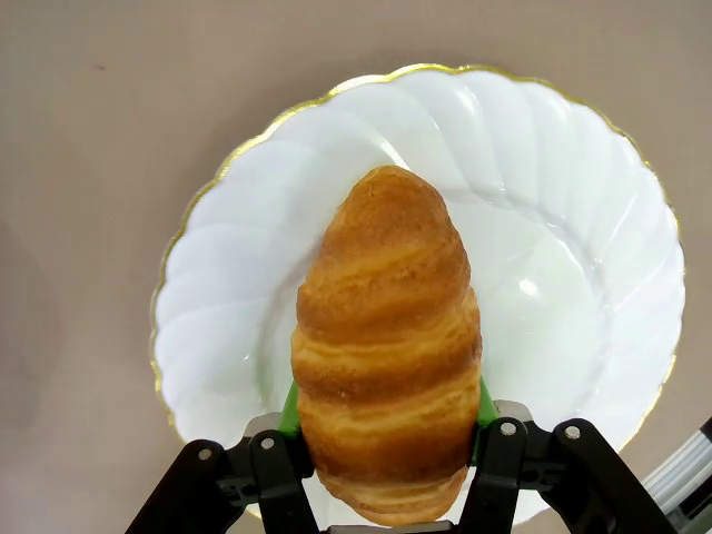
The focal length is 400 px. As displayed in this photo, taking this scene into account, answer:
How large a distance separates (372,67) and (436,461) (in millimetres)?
119

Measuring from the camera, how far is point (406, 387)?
10.0 cm

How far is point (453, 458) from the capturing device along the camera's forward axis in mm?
105

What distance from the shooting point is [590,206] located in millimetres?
122

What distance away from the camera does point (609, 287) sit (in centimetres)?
13.5

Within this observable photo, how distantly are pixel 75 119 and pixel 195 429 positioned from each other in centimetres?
12.9

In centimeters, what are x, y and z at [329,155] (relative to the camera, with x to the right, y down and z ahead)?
(-0.8, -3.4, 11.4)

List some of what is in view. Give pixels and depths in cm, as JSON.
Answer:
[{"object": "golden-brown croissant", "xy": [384, 335], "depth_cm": 10.0}, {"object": "white plate", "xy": [556, 279], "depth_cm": 13.4}]

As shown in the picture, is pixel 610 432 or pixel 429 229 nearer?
pixel 429 229

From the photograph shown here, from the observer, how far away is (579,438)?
0.292ft

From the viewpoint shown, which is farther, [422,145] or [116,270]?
[116,270]

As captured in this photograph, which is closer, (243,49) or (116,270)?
(243,49)

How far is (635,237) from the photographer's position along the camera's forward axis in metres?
0.125

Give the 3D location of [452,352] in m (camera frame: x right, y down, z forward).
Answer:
(0.025, 0.021, 0.102)

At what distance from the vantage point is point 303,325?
0.113 meters

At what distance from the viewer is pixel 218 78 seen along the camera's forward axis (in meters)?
0.114

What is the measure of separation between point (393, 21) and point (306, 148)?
5.1 centimetres

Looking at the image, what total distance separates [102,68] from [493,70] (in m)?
0.130
